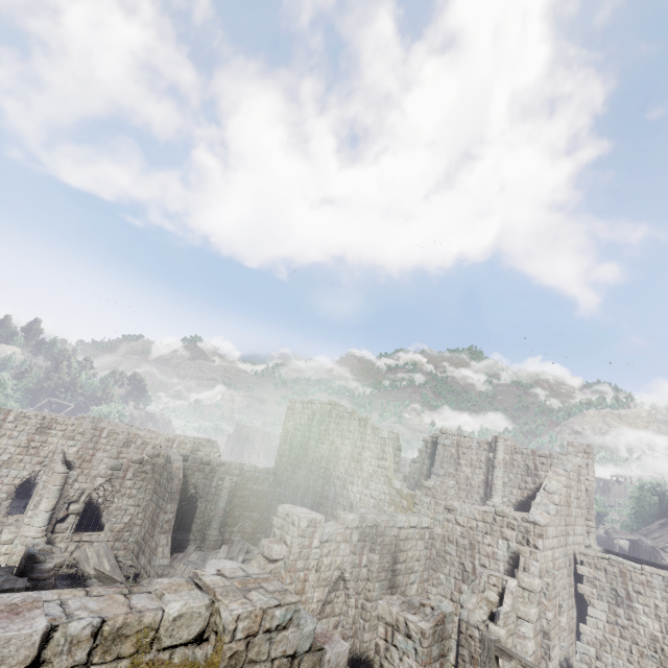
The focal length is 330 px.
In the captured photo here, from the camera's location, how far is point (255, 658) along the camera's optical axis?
459 cm

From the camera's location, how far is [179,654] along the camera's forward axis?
4246 millimetres

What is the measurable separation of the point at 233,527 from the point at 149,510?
6.80 m

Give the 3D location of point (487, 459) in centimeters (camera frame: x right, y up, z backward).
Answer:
(1206, -986, -2617)

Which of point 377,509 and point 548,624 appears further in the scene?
point 377,509

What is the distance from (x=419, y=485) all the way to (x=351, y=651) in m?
17.7

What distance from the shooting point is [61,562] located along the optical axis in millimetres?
13961

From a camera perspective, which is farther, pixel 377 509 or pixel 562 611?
pixel 377 509

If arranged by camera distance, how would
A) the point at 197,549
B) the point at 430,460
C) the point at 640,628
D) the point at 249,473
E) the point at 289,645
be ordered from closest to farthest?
the point at 289,645 → the point at 640,628 → the point at 197,549 → the point at 249,473 → the point at 430,460

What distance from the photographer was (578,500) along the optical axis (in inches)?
785

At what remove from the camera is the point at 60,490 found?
1773 centimetres

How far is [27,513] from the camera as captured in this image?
17.1 metres

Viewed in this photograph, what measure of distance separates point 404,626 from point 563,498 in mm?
14434

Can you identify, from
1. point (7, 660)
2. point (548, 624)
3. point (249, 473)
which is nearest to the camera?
point (7, 660)

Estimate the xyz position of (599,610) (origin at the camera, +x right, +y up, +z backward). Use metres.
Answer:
(13.10, -13.61, -16.47)

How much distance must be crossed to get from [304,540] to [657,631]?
1731 centimetres

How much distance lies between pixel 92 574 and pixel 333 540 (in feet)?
43.4

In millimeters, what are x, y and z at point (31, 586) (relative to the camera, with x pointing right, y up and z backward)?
(-11719, -9776, -12953)

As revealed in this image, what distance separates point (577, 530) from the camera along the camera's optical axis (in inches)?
758

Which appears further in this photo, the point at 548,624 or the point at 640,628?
the point at 640,628

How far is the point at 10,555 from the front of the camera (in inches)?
647

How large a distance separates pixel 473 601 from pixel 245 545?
13214 mm

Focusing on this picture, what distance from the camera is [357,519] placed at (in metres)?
13.7
